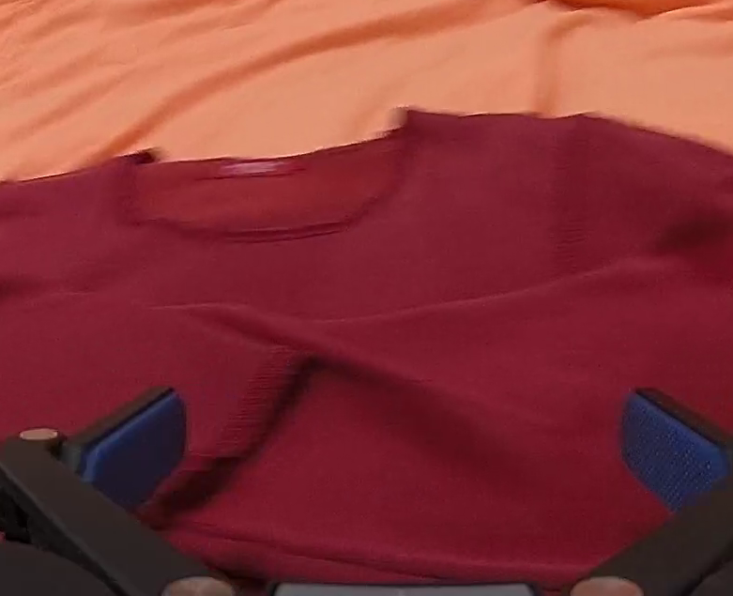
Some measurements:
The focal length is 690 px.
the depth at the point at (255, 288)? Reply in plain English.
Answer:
In this image, the depth of the point at (255, 288) is roughly 11.3 inches.
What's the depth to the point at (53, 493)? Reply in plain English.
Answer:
The camera sees the point at (53, 493) at a depth of 3.0 inches.
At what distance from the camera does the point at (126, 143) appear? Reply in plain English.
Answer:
The camera is separated from the point at (126, 143) by 18.6 inches.
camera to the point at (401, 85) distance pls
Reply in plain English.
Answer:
Seen from the camera, the point at (401, 85) lies at a depth of 17.8 inches.
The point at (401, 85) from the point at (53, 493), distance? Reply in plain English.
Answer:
The distance separating the point at (401, 85) and the point at (53, 493) is roughly 16.4 inches.
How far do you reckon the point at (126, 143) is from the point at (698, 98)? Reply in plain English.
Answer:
Going straight from the point at (126, 143) to the point at (698, 98) covers 14.9 inches.
